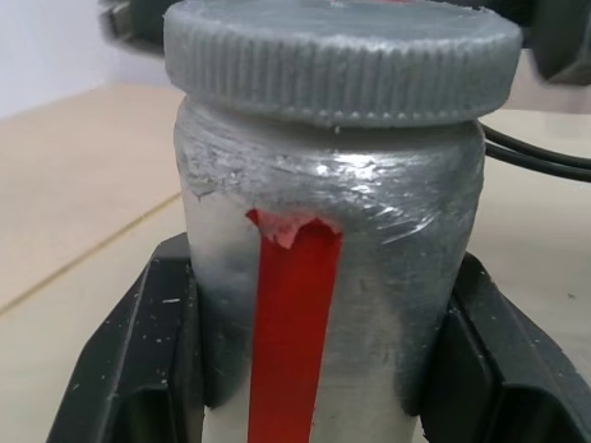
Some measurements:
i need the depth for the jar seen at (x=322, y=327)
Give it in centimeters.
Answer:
Depth: 6.3 centimeters.
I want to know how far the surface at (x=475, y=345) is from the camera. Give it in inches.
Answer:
2.6 inches, roughly.
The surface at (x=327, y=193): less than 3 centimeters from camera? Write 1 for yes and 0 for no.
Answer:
0
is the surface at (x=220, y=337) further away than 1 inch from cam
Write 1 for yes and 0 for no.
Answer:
1
